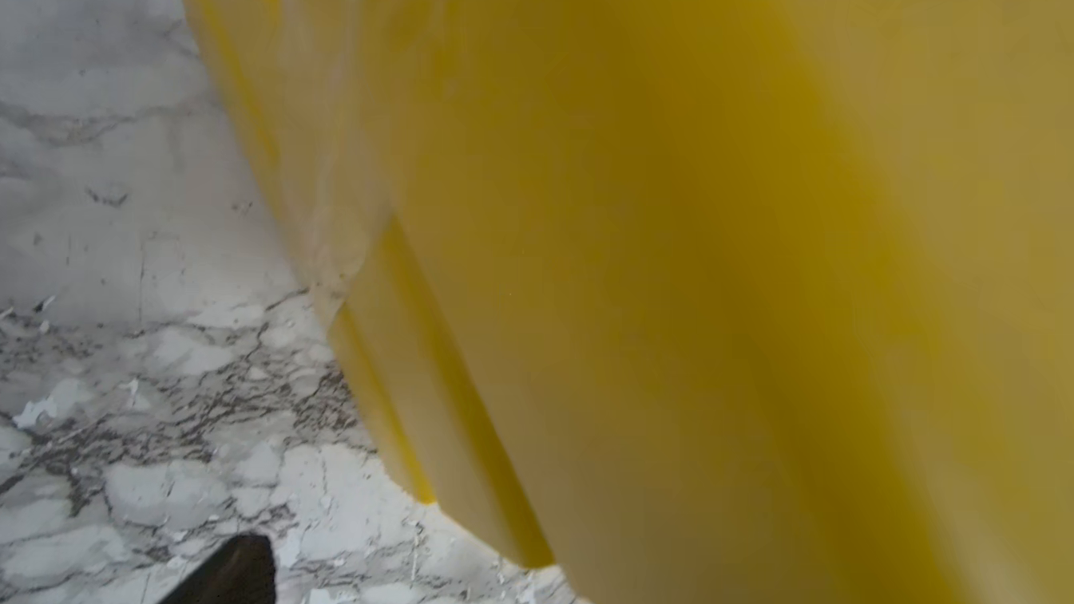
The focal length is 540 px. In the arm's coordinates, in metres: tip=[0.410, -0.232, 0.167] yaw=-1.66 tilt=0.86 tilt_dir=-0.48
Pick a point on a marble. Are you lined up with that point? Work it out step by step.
Marble: at (37, 392)
Spot straight below the gripper: (357, 493)
Offset right in the picture ~ -0.117 m
Offset up in the picture ~ 0.036 m
Picture right, in the arm's axes = (cos(yaw), sin(yaw)) = (cos(-1.66), sin(-1.66)) = (-0.089, -0.996)
Picture up, in the arm's axes = (-sin(yaw), cos(yaw)) = (0.996, -0.089)
Move = offset right * picture right + offset up * picture up = -0.117 * (-0.089, -0.996) + 0.036 * (0.996, -0.089) = (0.046, 0.113) m
Goal = tip + move = (0.410, -0.232) + (0.046, 0.113) = (0.456, -0.119) m
Length of the move = sqrt(0.046**2 + 0.113**2) = 0.122 m
Lined up (within 0.02 m)? 0.122 >= 0.02, so no
